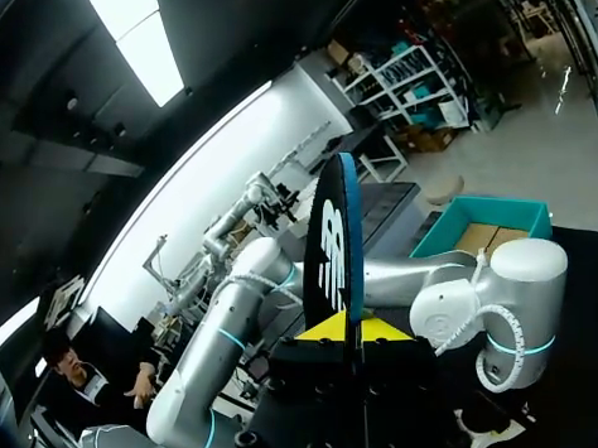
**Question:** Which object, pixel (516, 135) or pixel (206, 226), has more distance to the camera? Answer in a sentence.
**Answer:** Pixel (206, 226) is the farther one.

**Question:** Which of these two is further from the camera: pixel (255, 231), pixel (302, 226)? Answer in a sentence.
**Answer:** My answer is pixel (255, 231).

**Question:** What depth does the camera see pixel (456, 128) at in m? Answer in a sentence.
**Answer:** Its depth is about 3.05 metres.

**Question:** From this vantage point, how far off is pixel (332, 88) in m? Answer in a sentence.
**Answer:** The depth is 4.63 metres.

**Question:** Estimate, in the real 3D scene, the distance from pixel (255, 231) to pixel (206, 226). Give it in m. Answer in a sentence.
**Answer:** I get 0.94 metres.

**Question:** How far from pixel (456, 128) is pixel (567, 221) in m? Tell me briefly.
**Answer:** roughly 2.41 metres

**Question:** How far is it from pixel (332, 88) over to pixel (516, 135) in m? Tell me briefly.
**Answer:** ~3.51 metres

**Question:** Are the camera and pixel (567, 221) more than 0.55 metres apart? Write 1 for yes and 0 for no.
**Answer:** 1

